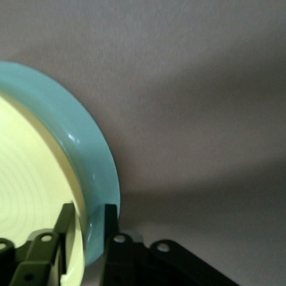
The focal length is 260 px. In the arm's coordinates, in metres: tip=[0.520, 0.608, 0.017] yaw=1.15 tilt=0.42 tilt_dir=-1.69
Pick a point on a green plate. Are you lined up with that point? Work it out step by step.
Green plate: pixel (72, 132)
Spot straight below the gripper: (90, 220)
Offset right in the image ≈ -0.016 m
Offset up in the image ≈ 0.054 m
Image right, in the arm's axes = (cos(yaw), sin(yaw)) = (cos(1.15), sin(1.15)) = (0.408, 0.913)
Image up, in the arm's axes = (-sin(yaw), cos(yaw)) = (-0.913, 0.408)
Move = offset right × image right + offset up × image up = -0.016 × (0.408, 0.913) + 0.054 × (-0.913, 0.408) = (-0.056, 0.007) m
New position = tip + move = (0.520, 0.608) + (-0.056, 0.007) = (0.464, 0.615) m
Distance to move = √((-0.056)² + 0.007²) = 0.056 m
Lined up (within 0.02 m)? 0.056 ≥ 0.02, so no
